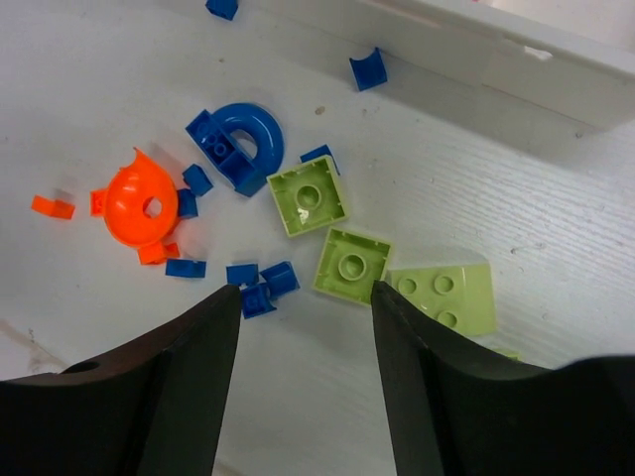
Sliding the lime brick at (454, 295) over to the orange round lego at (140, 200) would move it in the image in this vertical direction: up.
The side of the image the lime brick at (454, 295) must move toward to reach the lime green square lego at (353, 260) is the left.
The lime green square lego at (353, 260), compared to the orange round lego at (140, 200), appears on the right side in the image.
